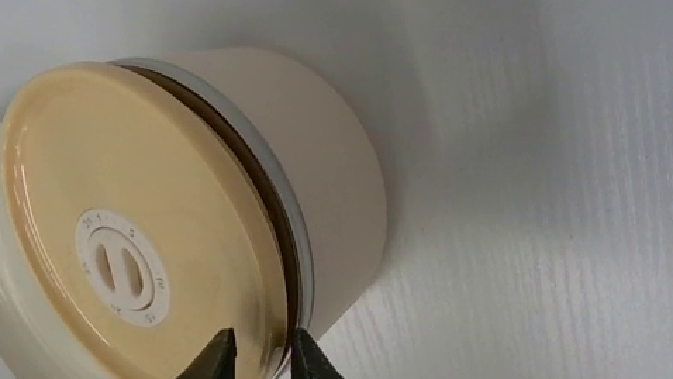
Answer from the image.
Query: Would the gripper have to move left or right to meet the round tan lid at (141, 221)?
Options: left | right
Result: left
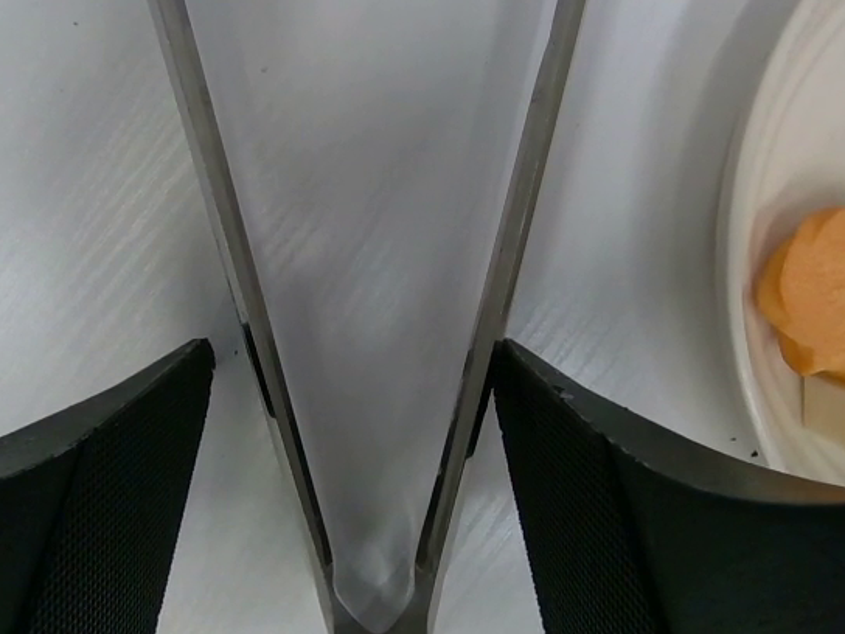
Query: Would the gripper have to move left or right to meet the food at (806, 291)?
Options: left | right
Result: right
